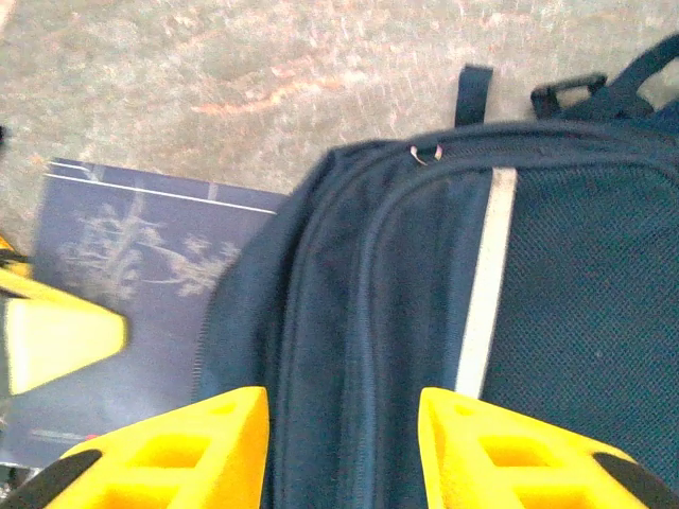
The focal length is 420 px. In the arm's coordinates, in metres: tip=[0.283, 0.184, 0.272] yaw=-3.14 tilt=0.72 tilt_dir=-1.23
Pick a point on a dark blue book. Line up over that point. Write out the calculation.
Dark blue book: at (140, 243)
Spot straight below the gripper: (433, 361)
Error right in the picture ~ -0.106 m
Error up in the picture ~ 0.055 m
Picture right, in the arm's axes = (cos(yaw), sin(yaw)) = (cos(-3.14), sin(-3.14)) = (-1.000, -0.002)
Picture up, in the arm's axes = (-sin(yaw), cos(yaw)) = (0.002, -1.000)
Move = error right * picture right + error up * picture up = -0.106 * (-1.000, -0.002) + 0.055 * (0.002, -1.000) = (0.106, -0.055) m
New position = tip + move = (0.283, 0.184) + (0.106, -0.055) = (0.389, 0.129) m
Distance to move = sqrt(0.106**2 + (-0.055)**2) = 0.119 m
Lined up before the move (within 0.02 m)? 0.119 >= 0.02, so no
